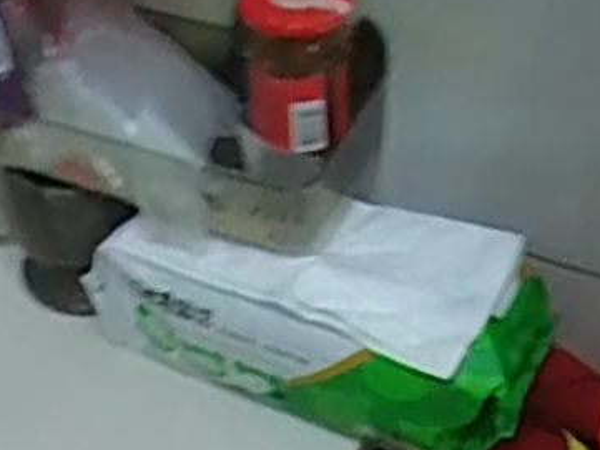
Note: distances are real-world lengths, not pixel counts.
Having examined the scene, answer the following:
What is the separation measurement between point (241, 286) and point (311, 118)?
11.0 centimetres

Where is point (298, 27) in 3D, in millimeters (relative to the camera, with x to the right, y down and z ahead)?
(-1, -113, 624)

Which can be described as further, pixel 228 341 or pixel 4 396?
pixel 4 396

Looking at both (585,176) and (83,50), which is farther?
(585,176)

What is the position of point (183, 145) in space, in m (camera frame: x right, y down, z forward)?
(-0.071, -0.048, 0.664)

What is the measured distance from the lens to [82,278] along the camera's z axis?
2.429ft

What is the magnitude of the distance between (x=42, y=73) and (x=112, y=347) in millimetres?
193

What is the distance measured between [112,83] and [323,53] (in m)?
0.14

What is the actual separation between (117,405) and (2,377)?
0.279ft

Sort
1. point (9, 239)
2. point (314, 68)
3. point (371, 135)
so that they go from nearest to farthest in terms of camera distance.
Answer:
point (314, 68) < point (371, 135) < point (9, 239)

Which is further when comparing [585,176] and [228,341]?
[585,176]

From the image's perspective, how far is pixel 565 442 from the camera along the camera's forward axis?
742 mm

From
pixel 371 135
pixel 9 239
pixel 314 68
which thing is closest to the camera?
pixel 314 68

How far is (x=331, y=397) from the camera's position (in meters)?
0.66

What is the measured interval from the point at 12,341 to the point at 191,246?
0.18m

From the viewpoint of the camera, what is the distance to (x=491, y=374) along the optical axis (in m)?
0.62

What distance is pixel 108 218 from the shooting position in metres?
0.70

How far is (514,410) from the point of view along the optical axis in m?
0.63

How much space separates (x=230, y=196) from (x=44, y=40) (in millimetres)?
189

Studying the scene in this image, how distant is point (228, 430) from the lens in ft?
2.45

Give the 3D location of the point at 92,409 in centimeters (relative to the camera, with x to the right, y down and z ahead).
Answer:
(-14.7, 13.0, 76.9)

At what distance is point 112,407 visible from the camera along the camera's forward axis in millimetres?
766

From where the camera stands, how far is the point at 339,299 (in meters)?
0.65
